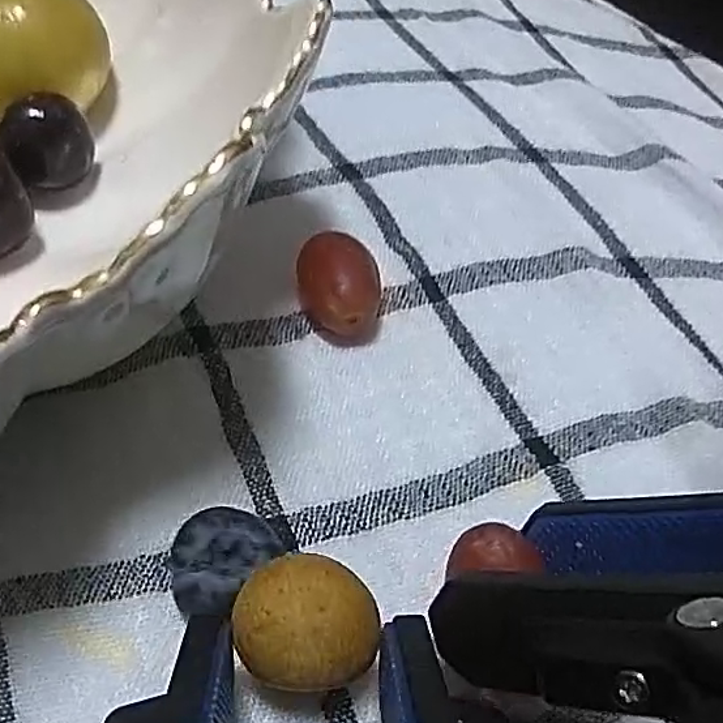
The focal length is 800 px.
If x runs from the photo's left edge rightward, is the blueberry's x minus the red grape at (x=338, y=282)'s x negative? yes
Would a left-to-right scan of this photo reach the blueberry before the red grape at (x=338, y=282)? yes
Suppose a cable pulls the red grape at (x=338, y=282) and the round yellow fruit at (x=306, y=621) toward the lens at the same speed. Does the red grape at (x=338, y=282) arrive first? no
